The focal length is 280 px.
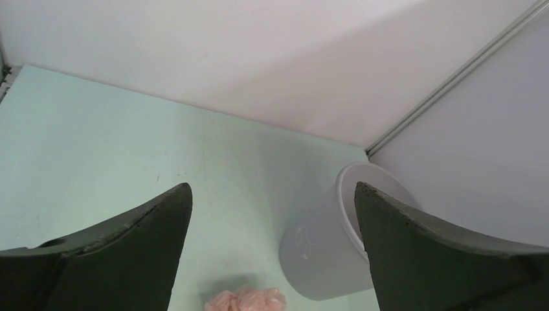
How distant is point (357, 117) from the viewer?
1.014 meters

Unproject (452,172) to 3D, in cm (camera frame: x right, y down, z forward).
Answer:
(57.5, 4.9, 89.8)

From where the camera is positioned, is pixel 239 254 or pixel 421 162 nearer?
pixel 239 254

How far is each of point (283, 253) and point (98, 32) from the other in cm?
65.8

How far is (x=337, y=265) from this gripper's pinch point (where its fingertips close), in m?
0.417

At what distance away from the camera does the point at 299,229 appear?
0.613 m

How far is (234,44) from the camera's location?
0.701 m

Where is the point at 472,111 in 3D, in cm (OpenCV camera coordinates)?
(62.3, -14.3, 87.4)

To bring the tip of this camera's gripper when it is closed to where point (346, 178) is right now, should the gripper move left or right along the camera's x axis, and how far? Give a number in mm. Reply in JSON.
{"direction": "right", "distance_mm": 144}

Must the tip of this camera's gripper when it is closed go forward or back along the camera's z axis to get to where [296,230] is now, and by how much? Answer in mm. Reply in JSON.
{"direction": "forward", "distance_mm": 472}

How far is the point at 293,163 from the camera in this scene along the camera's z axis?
89.3cm

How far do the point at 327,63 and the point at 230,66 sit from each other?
0.909 ft

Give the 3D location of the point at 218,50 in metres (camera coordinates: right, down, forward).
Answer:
(-0.146, -0.271, 0.706)

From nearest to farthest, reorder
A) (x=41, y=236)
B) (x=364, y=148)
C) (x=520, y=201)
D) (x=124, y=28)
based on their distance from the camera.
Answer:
1. (x=41, y=236)
2. (x=124, y=28)
3. (x=520, y=201)
4. (x=364, y=148)

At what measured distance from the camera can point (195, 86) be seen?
2.566 feet

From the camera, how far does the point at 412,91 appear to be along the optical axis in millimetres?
954

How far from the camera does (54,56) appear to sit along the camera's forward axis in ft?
2.124

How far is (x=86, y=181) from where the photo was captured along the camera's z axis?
0.564m

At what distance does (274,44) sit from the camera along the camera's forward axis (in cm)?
72.0

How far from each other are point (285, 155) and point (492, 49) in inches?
27.91

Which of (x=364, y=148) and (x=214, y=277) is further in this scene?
(x=364, y=148)

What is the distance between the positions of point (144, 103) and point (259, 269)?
0.525 metres

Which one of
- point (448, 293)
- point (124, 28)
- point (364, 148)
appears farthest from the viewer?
point (364, 148)

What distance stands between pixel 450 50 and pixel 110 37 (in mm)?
935

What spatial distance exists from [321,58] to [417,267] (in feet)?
2.512

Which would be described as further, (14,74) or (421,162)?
(421,162)

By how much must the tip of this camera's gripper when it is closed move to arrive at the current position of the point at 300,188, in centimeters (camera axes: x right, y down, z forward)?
(7.6, 7.9, 69.0)
